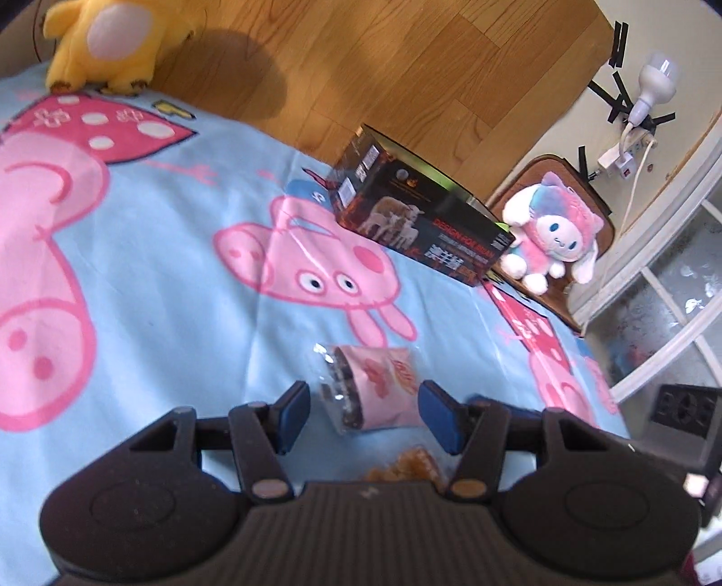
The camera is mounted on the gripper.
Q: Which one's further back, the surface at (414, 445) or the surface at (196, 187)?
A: The surface at (196, 187)
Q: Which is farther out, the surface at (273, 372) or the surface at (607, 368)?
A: The surface at (607, 368)
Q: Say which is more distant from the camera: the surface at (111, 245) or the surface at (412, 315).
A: The surface at (412, 315)
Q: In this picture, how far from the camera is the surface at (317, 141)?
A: 42.0 cm
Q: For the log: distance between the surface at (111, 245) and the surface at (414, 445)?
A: 20.1 cm
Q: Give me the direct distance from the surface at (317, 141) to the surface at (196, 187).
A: 25.8 cm
